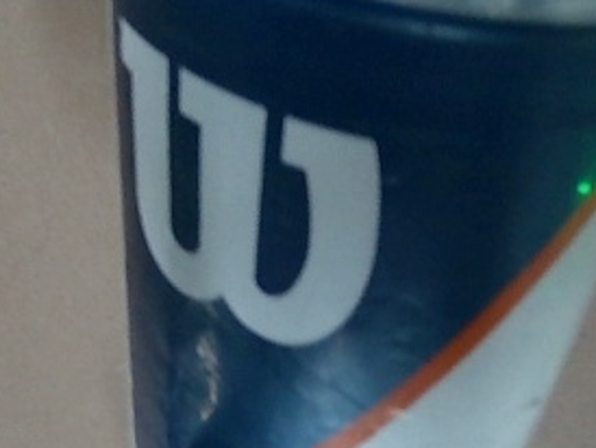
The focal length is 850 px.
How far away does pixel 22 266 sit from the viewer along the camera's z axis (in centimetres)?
20.0

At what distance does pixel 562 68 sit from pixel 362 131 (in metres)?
0.020

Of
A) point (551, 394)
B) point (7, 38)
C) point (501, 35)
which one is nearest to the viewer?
point (501, 35)

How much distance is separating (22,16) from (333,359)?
0.101m

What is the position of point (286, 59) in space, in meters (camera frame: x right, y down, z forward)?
(-0.001, -0.015, 0.081)

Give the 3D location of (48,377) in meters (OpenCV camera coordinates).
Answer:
(-0.064, 0.040, 0.221)

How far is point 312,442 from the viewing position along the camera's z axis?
0.360 feet

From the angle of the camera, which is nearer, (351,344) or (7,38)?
(351,344)

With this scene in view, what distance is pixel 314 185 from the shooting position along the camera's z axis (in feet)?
0.286

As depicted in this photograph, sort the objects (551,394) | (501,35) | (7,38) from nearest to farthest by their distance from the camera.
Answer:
(501,35)
(7,38)
(551,394)

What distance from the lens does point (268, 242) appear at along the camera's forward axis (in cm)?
9.4

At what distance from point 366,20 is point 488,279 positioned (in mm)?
33

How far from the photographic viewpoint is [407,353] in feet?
0.324

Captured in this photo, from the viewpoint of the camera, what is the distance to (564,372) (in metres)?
0.195

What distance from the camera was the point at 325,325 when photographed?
97 millimetres

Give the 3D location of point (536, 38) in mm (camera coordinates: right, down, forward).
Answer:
(22, -17, 77)

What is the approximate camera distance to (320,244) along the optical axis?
0.091 meters

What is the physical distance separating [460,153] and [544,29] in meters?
0.014

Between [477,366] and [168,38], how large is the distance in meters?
0.052

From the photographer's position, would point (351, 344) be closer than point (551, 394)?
Yes

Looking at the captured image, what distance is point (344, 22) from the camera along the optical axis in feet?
0.253

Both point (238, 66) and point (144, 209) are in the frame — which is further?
point (144, 209)
